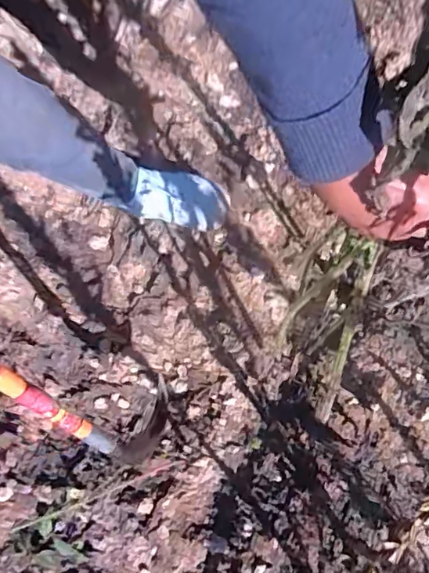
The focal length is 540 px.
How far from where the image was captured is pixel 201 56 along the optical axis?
1198mm

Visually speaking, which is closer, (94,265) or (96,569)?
(96,569)

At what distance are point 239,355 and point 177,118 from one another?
0.503 m

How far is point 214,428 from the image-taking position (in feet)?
3.097

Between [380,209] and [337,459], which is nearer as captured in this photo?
[380,209]

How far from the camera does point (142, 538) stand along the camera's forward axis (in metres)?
0.886

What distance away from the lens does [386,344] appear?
3.236 ft

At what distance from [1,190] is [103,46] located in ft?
1.203

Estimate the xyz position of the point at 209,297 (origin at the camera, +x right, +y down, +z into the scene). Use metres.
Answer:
(-0.006, 0.026, 1.040)

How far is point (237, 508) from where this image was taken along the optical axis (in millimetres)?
925

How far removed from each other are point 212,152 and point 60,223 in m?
0.326

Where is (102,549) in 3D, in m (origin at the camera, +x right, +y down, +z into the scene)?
(-0.188, 0.448, 0.878)

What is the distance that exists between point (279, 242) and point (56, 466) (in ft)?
1.943

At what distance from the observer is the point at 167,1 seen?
1207 mm

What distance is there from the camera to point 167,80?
1160 millimetres

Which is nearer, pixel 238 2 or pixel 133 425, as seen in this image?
pixel 238 2

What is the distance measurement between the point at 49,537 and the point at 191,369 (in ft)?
1.217

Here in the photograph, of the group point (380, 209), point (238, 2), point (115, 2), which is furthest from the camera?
point (115, 2)

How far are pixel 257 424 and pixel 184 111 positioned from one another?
2.111 ft

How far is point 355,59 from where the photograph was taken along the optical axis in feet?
0.975

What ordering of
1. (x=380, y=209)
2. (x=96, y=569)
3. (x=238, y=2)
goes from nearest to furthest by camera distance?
(x=238, y=2), (x=380, y=209), (x=96, y=569)

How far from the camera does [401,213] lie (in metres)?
0.383

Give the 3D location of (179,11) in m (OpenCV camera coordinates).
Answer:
(-0.064, -0.557, 1.203)
